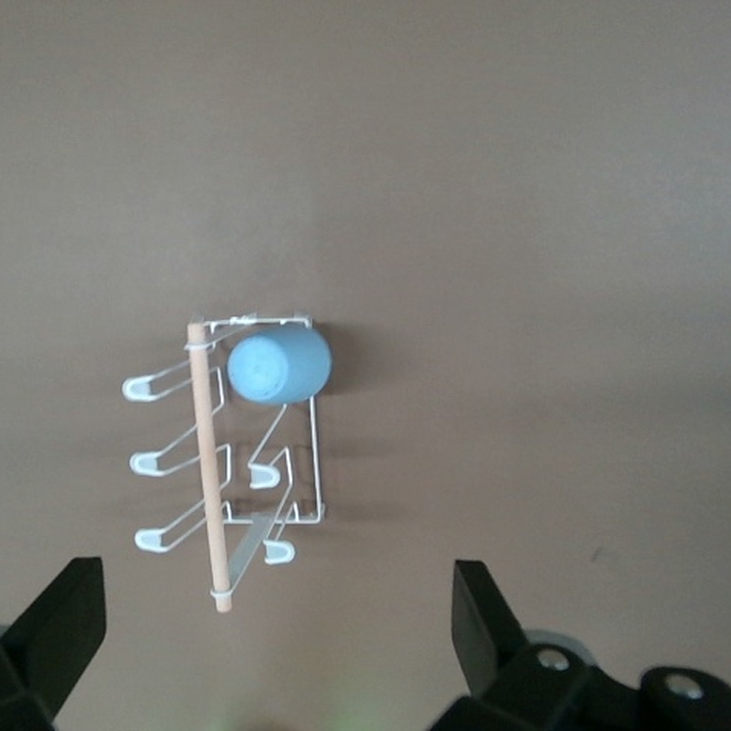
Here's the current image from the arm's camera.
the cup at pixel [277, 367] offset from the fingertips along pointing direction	320 mm
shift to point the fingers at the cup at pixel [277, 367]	Left 21 mm, up 38 mm
